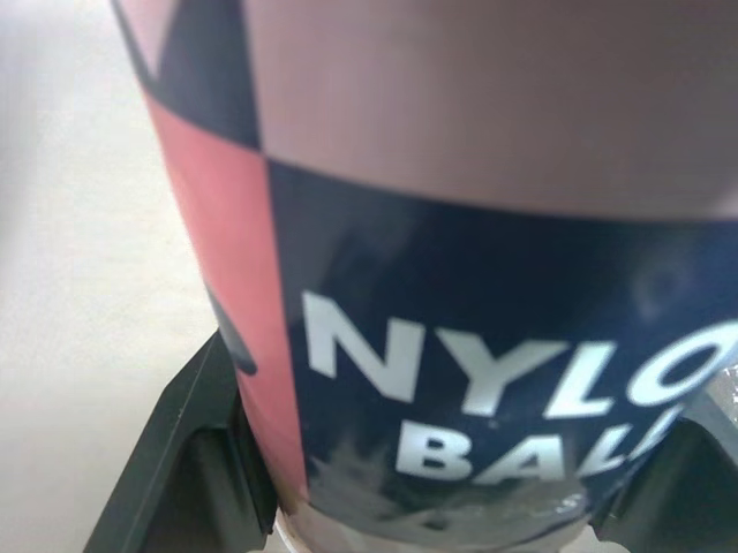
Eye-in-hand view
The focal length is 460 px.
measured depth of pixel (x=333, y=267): 46 millimetres
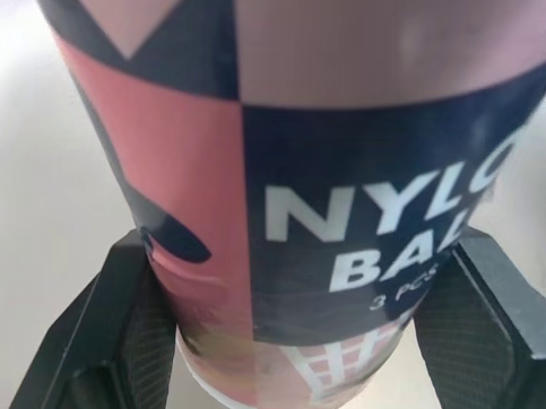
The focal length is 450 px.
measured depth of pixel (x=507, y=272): 66 millimetres
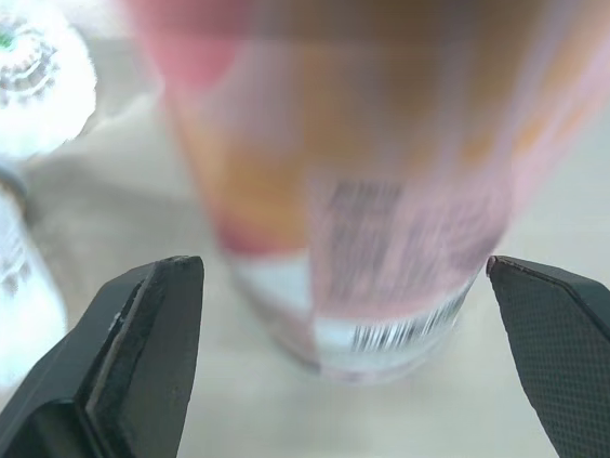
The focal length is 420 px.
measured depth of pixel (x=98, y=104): 160 millimetres
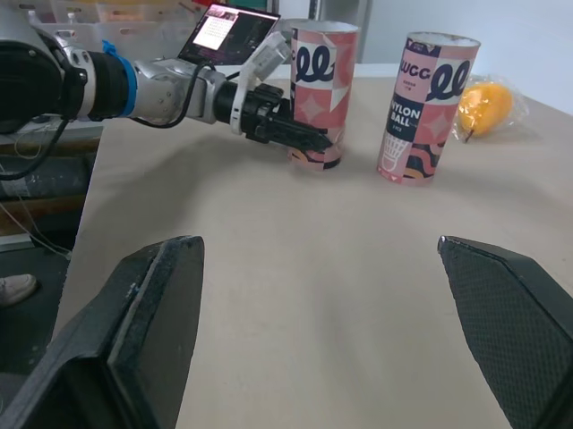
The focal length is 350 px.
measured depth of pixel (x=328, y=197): 355 millimetres
